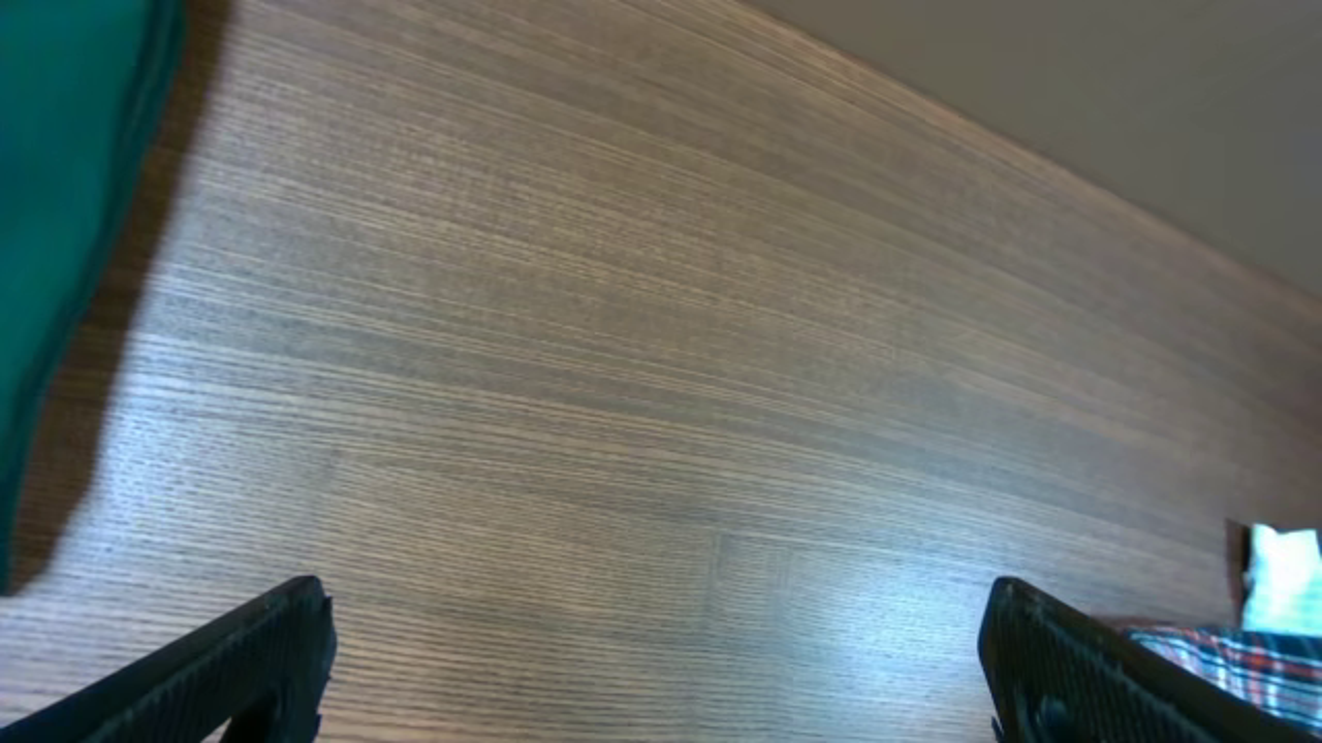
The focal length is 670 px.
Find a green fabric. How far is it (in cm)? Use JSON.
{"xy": [89, 50], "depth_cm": 20.9}
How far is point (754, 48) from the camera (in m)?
0.362
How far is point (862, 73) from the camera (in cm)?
39.0
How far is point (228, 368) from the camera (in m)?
0.240
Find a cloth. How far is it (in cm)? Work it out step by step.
Location: (1283, 578)
Endpoints: (1281, 633), (1288, 534)
Apparent size = √((1288 - 1281)² + (633 - 534)²) = 99 px
Physical size ≈ 6.7 cm
Depth = focal length · physical size / apparent size = 670 · 6.7 / 99 = 45.3 cm
